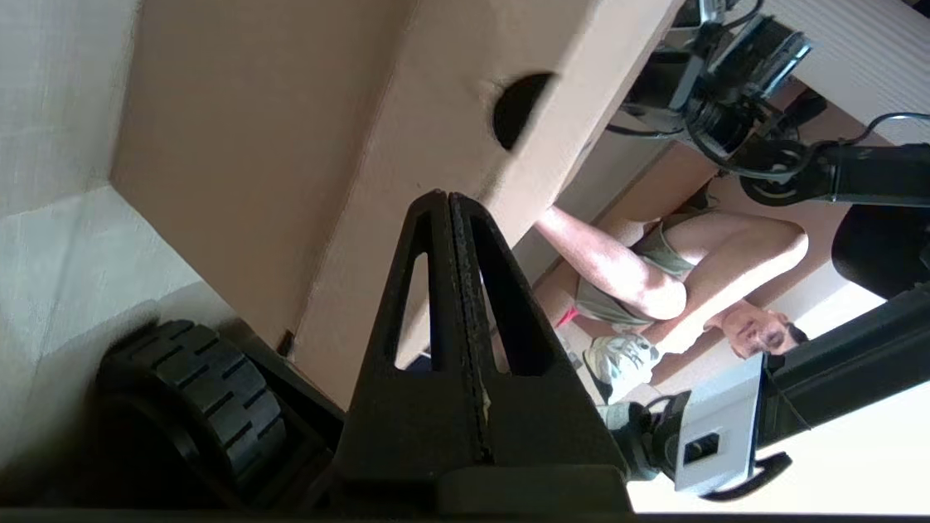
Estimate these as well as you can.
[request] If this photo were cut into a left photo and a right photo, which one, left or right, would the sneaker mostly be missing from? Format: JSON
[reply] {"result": "left"}
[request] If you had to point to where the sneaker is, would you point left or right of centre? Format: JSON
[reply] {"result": "right"}
